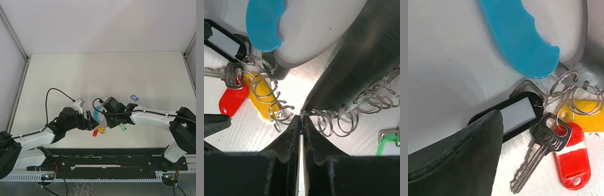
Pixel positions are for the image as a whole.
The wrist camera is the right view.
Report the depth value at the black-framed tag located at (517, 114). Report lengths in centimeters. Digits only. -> 16.9
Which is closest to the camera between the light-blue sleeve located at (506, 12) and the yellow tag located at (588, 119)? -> light-blue sleeve
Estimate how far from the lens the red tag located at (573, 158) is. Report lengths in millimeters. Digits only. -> 185
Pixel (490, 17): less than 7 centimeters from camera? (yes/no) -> No
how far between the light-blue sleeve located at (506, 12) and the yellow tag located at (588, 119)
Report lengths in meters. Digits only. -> 0.089
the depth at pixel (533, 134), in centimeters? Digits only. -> 17.6
